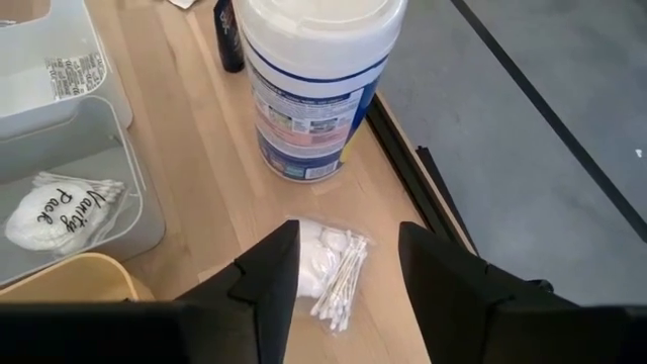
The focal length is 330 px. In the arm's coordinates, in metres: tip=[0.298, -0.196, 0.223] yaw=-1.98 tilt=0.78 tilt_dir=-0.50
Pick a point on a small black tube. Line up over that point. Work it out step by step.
Small black tube: pixel (229, 47)
Spot straight below the gripper: (310, 294)
Error right in the image ~ -0.101 m
Error up in the image ~ 0.267 m
Image right, in the arm's axes = (cos(yaw), sin(yaw)) = (cos(-1.98), sin(-1.98)) = (-0.398, -0.917)
Image up, in the arm's axes = (-sin(yaw), cos(yaw)) = (0.917, -0.398)
Move = error right * image right + error up * image up = -0.101 * (-0.398, -0.917) + 0.267 * (0.917, -0.398) = (0.285, -0.014) m
Goal = tip + move = (0.298, -0.196) + (0.285, -0.014) = (0.583, -0.210) m
Distance to move = sqrt(0.285**2 + (-0.014)**2) = 0.285 m
Lined up before moving (within 0.02 m)? 0.285 >= 0.02, so no
